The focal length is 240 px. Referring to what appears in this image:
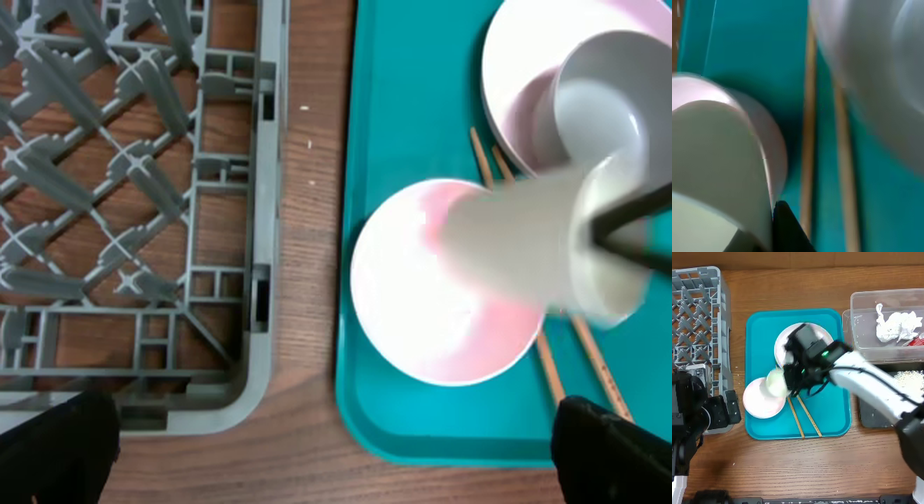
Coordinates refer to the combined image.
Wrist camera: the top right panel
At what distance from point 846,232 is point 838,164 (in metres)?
0.04

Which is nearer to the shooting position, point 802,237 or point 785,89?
point 802,237

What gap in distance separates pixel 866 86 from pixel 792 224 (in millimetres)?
90

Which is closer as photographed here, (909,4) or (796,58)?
(909,4)

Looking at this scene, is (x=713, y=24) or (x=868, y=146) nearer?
(x=868, y=146)

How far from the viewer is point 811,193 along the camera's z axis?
17.2 centimetres

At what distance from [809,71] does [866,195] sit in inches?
3.44

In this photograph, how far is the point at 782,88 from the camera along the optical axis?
0.545 ft

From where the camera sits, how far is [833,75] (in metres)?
0.15

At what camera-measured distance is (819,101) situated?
15.8 cm

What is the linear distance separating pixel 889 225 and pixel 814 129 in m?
0.08

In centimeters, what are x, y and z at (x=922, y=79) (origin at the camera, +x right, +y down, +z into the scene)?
(6.3, -2.4, 13.0)

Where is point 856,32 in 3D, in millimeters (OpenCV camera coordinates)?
(31, -50, 132)

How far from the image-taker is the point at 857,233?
157 mm

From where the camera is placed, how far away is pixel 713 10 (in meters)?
0.17

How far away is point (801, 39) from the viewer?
0.15m

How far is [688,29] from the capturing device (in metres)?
0.18
